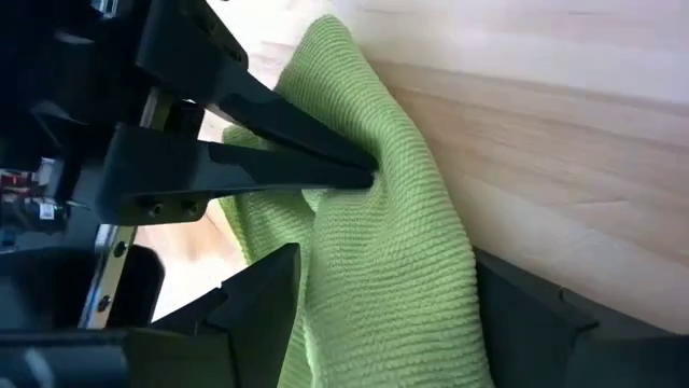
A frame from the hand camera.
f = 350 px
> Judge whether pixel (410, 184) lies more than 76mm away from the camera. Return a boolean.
True
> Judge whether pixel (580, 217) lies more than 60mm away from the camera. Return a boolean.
True
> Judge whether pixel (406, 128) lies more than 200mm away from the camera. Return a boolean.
False
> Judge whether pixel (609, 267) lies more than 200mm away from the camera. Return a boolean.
False
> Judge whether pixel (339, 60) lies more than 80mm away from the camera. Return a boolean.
True
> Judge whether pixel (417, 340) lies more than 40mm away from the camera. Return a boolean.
True
